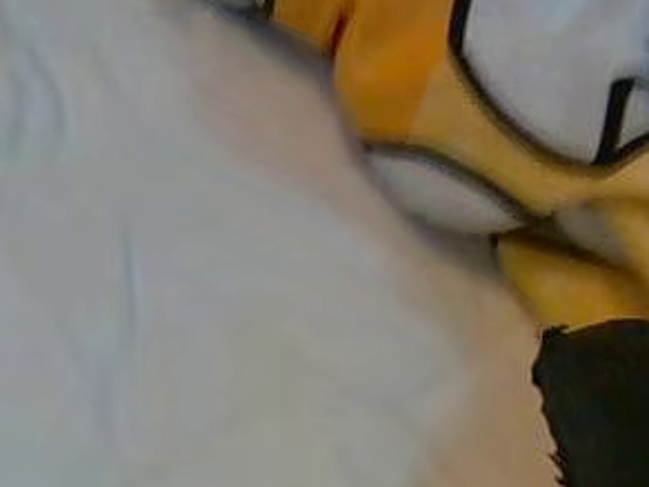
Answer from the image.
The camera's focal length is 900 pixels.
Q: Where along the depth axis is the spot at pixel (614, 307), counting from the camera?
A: I'd say 11.7 inches.
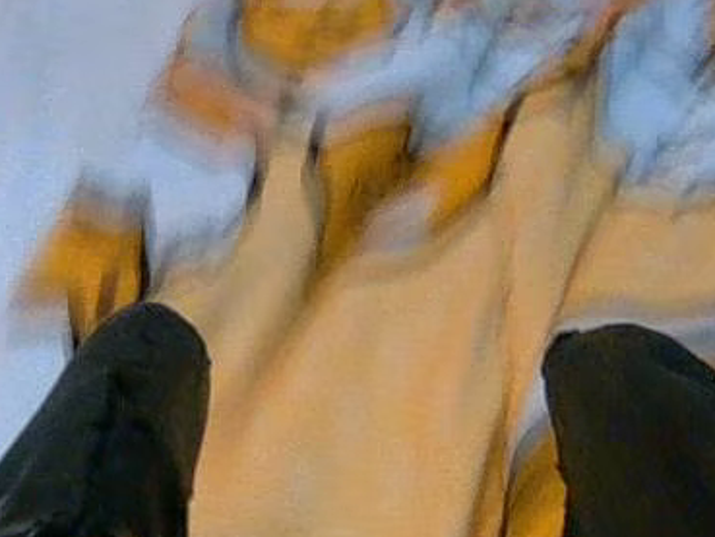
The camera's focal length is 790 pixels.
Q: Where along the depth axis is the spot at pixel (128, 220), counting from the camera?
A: I'd say 12.9 inches.
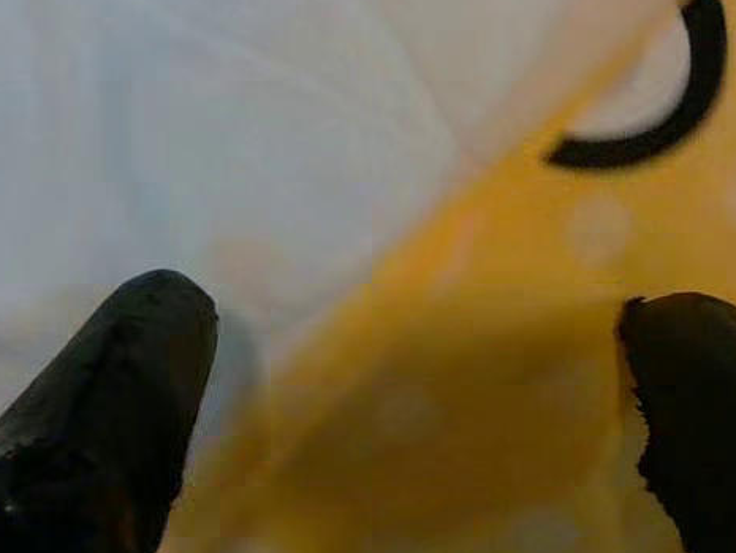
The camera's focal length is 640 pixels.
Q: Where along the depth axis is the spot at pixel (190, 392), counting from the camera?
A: I'd say 3.4 inches.
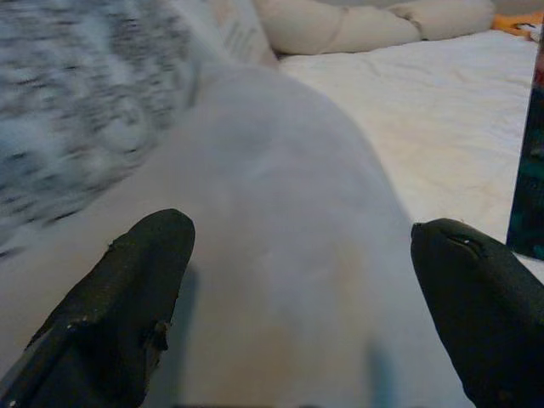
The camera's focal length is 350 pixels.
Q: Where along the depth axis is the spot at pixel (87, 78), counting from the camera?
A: I'd say 8.4 inches.
